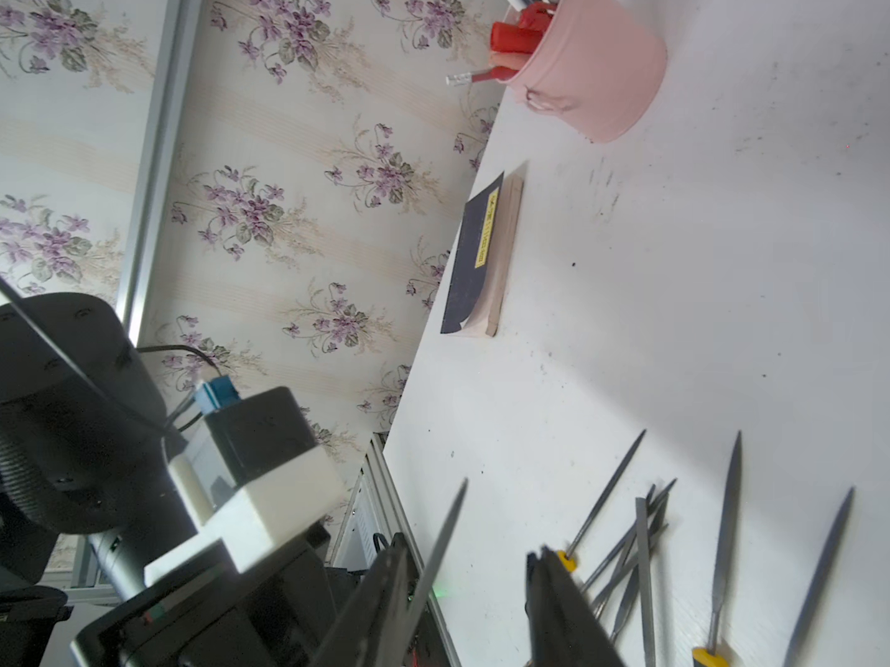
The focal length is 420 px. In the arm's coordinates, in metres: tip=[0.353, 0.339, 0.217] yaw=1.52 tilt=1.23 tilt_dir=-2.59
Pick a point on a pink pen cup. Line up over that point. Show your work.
Pink pen cup: pixel (589, 79)
Going straight down, the gripper lands at: (841, 561)
Gap right in the picture ≈ -0.045 m
Gap up in the picture ≈ 0.317 m
Picture right, in the arm's axes = (cos(yaw), sin(yaw)) = (cos(1.52), sin(1.52)) = (0.051, 0.999)
Picture up, in the arm's axes = (-sin(yaw), cos(yaw)) = (-0.999, 0.051)
Move = gap right × picture right + gap up × picture up = -0.045 × (0.051, 0.999) + 0.317 × (-0.999, 0.051) = (-0.319, -0.029) m
New position = tip + move = (0.353, 0.339) + (-0.319, -0.029) = (0.034, 0.310) m
Distance to move = √((-0.319)² + (-0.029)²) = 0.320 m
Lined up before the move (within 0.02 m)? 0.320 ≥ 0.02, so no
